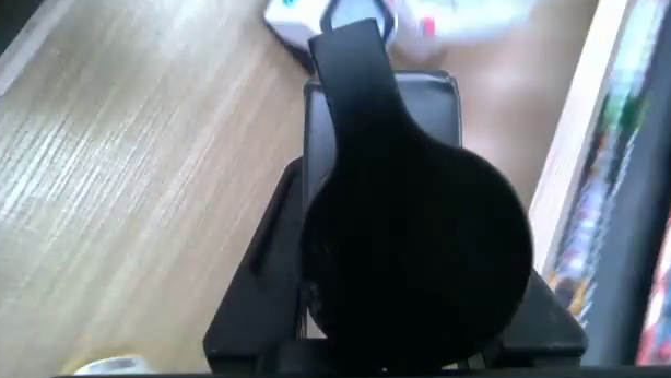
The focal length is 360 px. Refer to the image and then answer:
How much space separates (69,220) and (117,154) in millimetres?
53

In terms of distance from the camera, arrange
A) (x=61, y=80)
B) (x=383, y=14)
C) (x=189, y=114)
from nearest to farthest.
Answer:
1. (x=61, y=80)
2. (x=189, y=114)
3. (x=383, y=14)

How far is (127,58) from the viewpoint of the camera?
23.9 cm

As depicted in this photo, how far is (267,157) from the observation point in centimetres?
36.4

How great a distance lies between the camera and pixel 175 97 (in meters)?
0.272

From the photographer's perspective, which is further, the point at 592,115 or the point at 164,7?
the point at 592,115

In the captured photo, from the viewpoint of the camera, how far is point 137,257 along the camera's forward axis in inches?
11.06

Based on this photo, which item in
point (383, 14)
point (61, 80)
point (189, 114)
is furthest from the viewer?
point (383, 14)

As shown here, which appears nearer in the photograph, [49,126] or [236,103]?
[49,126]

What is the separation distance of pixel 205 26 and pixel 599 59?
37.1 centimetres

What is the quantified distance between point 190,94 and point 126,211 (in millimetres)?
102

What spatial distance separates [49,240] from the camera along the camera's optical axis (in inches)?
9.12

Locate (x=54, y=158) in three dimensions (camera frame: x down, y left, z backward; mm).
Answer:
(-19, 175, -222)

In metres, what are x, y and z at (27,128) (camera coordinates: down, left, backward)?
(-0.035, 0.179, -0.208)

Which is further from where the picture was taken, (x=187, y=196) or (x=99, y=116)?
(x=187, y=196)

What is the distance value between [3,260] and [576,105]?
0.470 meters

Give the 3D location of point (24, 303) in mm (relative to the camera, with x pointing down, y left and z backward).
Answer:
(74, 200, -230)

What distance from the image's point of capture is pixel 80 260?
24.9cm

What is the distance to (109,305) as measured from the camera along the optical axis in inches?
10.78

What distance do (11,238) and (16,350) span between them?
0.078 meters

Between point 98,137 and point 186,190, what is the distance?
0.079 m

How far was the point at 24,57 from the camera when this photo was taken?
0.201 m

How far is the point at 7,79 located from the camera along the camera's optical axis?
0.198m
